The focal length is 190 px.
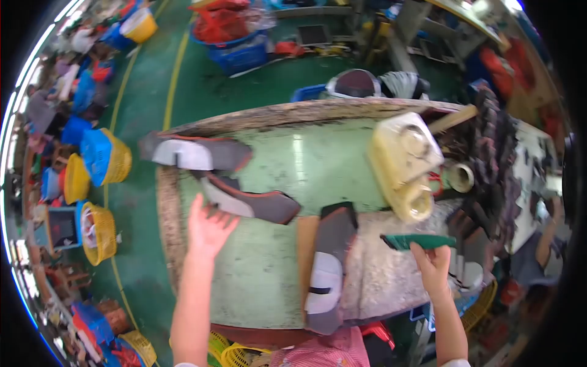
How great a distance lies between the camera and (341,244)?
1.171 ft

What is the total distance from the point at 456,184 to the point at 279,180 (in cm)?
47.6

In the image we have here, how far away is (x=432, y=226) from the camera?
35.4 cm

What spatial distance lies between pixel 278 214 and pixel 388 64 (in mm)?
1387

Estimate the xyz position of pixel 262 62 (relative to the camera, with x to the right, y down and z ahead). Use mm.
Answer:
(-183, -877, 1188)

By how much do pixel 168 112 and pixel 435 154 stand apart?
1.73 m

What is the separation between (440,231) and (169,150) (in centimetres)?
67.5

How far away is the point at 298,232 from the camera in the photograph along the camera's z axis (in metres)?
0.39

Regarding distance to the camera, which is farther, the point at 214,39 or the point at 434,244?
the point at 214,39

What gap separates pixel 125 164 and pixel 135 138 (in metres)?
0.24

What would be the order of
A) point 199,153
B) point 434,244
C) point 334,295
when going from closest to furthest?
point 434,244 < point 334,295 < point 199,153

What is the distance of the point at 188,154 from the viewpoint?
36.7cm

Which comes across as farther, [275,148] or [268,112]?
[275,148]

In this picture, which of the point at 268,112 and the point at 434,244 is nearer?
the point at 434,244

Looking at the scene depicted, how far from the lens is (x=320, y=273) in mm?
336

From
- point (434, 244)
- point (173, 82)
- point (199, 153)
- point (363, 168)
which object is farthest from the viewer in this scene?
point (173, 82)

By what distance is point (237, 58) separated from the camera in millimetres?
1097

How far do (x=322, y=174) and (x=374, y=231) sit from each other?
172 millimetres

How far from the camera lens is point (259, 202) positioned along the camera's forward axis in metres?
0.38

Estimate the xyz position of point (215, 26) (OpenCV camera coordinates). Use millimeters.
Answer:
(-443, -961, 819)

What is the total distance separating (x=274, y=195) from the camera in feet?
1.25

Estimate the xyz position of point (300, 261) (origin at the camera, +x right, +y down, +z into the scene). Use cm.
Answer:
(2.9, 17.2, 38.6)

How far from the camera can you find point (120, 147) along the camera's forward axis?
115.4 cm
